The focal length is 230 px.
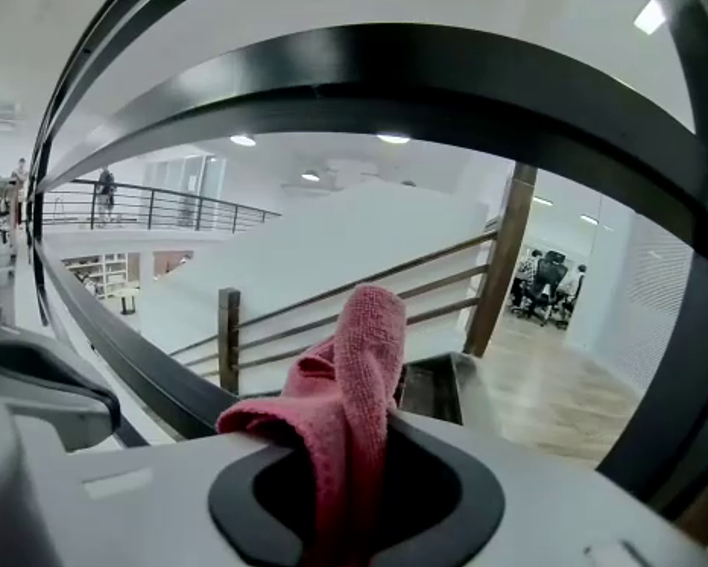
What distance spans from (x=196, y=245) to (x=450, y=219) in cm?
565.6

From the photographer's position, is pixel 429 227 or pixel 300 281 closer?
pixel 429 227

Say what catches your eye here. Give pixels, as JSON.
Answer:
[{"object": "handrail", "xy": [126, 354]}, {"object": "cloth", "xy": [354, 379]}]

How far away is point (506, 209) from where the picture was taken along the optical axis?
1.07 metres

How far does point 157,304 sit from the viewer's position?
2353mm

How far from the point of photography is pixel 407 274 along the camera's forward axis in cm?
136.4

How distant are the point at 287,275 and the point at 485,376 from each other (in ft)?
4.71

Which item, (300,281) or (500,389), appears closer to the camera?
(500,389)

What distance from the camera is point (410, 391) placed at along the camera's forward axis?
1.06m

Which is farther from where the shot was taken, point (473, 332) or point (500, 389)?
point (473, 332)

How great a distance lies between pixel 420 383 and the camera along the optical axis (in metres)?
1.13

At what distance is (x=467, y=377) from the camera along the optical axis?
3.193 ft

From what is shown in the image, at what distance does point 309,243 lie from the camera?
5.215 ft

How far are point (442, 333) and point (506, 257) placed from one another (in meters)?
0.58

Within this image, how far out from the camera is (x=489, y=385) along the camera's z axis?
0.94m

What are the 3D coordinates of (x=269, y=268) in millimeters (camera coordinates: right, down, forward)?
(-650, -122, 1722)

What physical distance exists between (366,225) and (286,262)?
2.145ft

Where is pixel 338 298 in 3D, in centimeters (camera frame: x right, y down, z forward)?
(-10.8, 10.1, 153.3)
